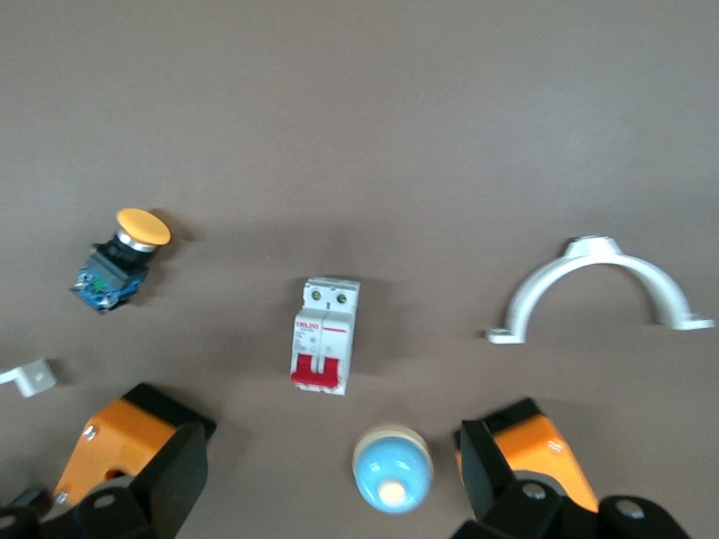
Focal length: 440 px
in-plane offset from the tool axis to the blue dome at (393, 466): Right: 36 mm, then down: 105 mm.
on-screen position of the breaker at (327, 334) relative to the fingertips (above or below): Above.
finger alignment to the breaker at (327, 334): Left: 11 mm, then up: 5 mm.
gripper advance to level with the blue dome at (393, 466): 150 mm.
